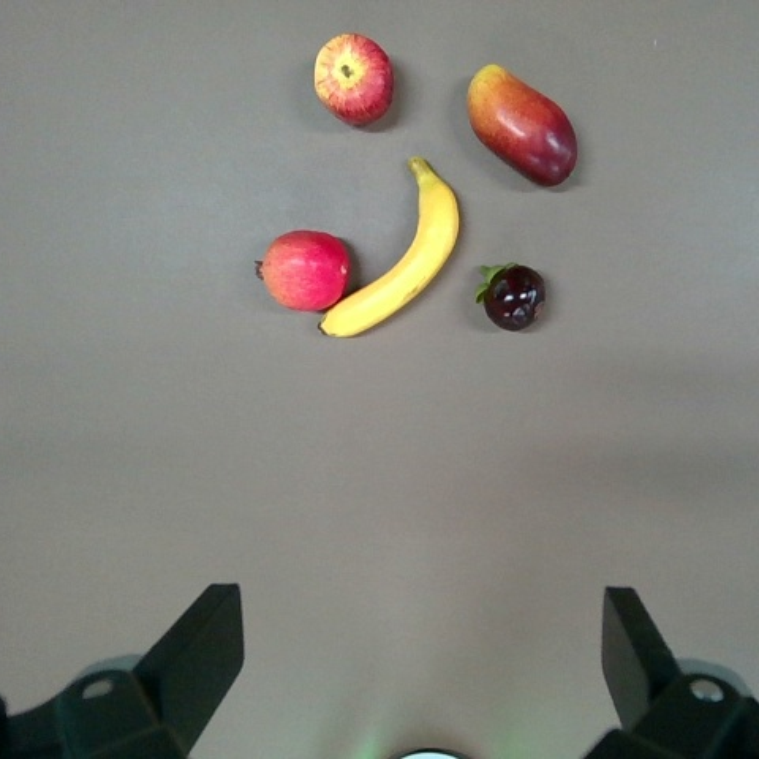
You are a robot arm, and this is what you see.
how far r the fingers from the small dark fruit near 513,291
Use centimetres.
42.7 centimetres
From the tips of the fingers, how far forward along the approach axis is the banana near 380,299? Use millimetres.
429 millimetres
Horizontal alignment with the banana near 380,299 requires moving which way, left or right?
Left
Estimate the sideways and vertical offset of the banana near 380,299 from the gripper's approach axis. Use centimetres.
Left: 6.6 centimetres, up: 10.7 centimetres
